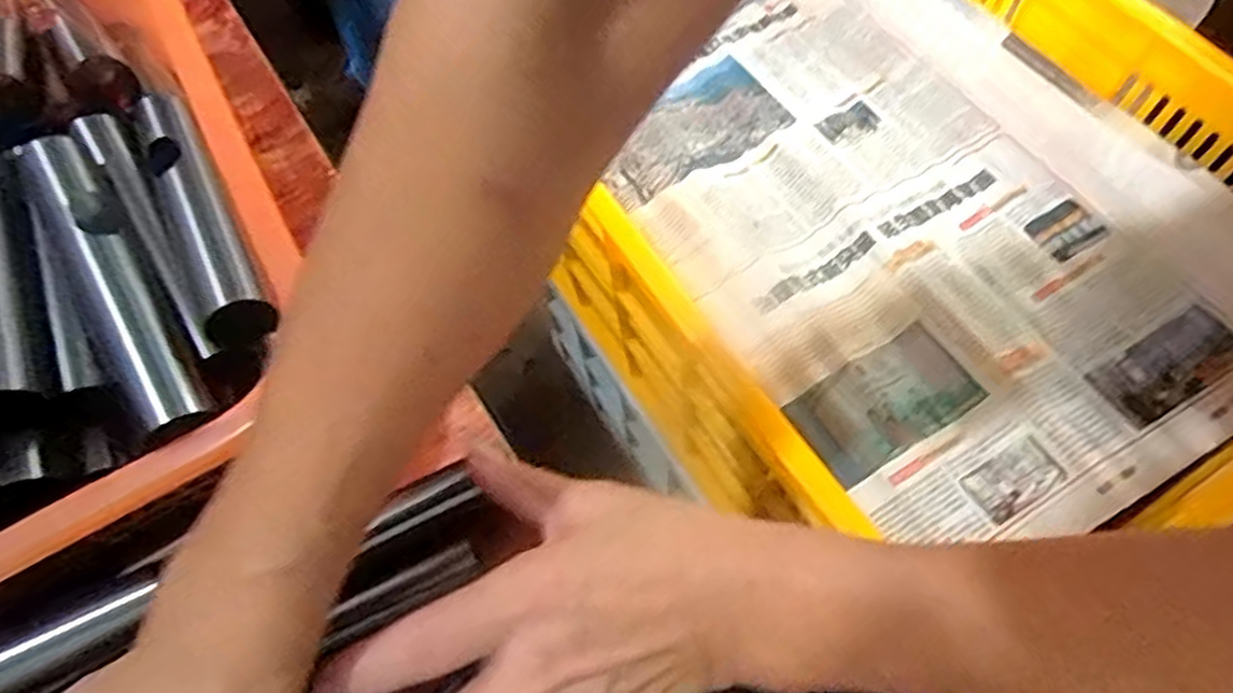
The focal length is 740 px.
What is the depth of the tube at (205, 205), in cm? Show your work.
Opposite edges: (153, 92), (249, 346)
Real size ~ 11.1 cm
Size in pixels = sqrt((249 - 153)**2 + (346 - 92)**2) = 272 px
Distance = focal length * real size / size in pixels = 740 * 11.1 / 272 = 30.2 cm
